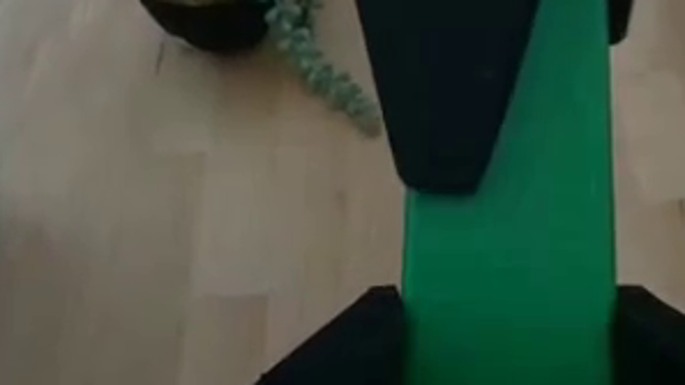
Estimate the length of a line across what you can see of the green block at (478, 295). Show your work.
Actual size ≈ 2.8 cm
Endpoints: (404, 295), (614, 295)
Apparent size = 614 - 404 = 210 px
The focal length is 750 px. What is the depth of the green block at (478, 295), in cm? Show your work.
Depth = focal length * actual size / apparent size = 750 * 2.8 / 210 = 10.0 cm
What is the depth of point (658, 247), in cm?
41.6
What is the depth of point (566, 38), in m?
0.110
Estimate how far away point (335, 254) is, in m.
0.417
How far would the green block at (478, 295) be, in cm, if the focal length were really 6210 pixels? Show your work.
Depth = focal length * actual size / apparent size = 6210 * 2.8 / 210 = 82.8 cm
